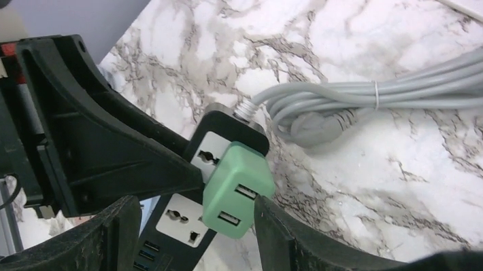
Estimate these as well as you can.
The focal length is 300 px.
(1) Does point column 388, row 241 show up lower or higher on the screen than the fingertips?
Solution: Lower.
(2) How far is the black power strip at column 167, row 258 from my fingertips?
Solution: 3.6 inches.
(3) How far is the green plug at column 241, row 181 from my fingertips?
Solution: 1.0 inches.
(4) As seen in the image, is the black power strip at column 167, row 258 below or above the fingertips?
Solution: Below.
